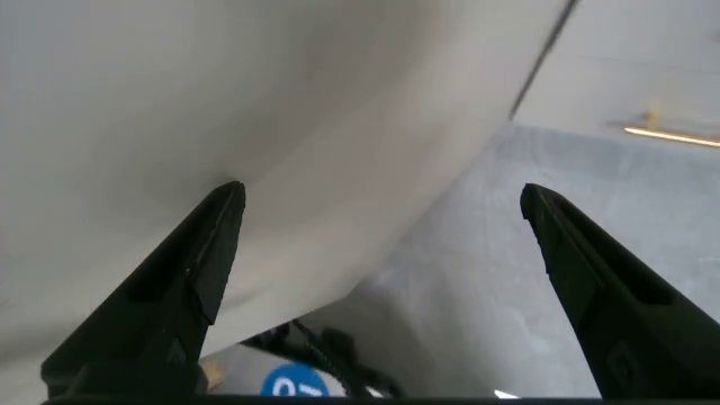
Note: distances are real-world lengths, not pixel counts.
Euclidean distance the spot at 667,104 to the spot at 512,155: 0.258 metres
the spot at 640,46 depth value: 0.387 metres
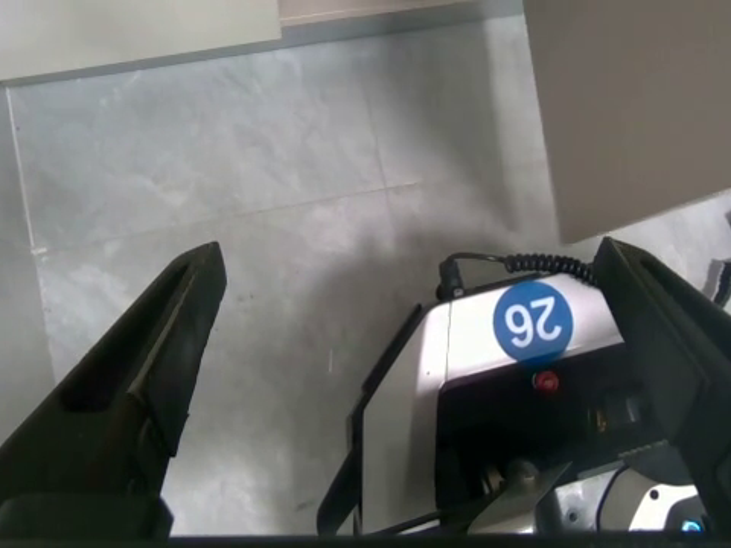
Euclidean distance the spot at 552,300 to the spot at 549,420: 0.140 metres
the spot at 38,320 depth value: 0.754 metres
